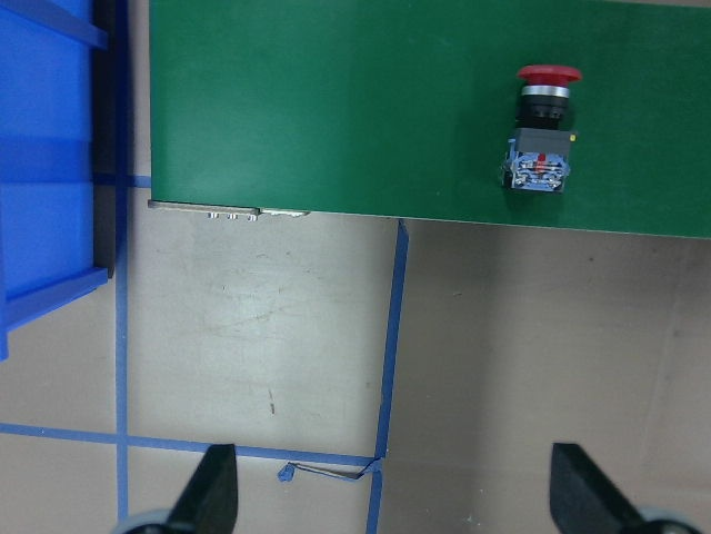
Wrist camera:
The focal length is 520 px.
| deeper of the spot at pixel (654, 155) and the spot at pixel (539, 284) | spot at pixel (539, 284) |
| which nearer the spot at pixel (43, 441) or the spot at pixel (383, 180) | spot at pixel (383, 180) |
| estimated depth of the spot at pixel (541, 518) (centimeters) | 48.5 |
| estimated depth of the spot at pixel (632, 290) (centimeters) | 44.3 |
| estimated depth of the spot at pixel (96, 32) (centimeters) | 38.8 |
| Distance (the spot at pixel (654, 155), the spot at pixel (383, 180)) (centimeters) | 18.7 |
